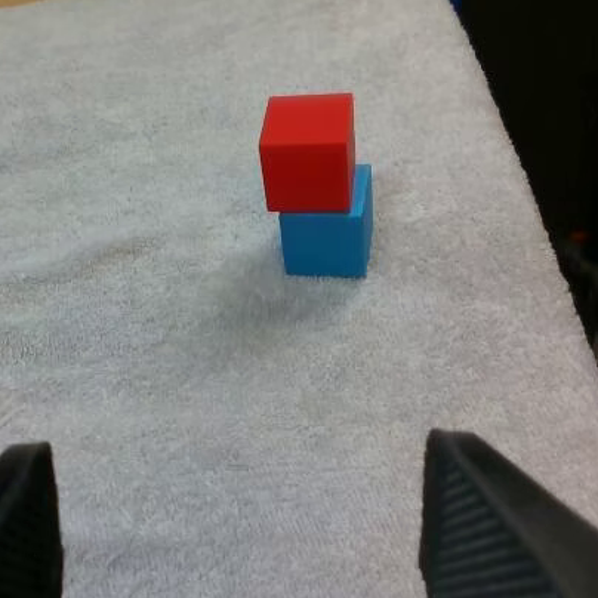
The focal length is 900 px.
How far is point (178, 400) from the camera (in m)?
0.406
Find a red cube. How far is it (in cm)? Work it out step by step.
Location: (307, 139)
Opposite edges: (305, 94), (308, 210)
Size in the image = sqrt((308 - 305)^2 + (210 - 94)^2) = 116 px
Actual size: about 5.3 cm
Depth = focal length * actual size / size in the image = 900 * 5.3 / 116 = 41.1 cm
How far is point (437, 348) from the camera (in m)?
0.405
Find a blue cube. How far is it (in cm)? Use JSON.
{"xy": [323, 243], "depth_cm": 43.0}
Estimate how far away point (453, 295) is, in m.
0.425
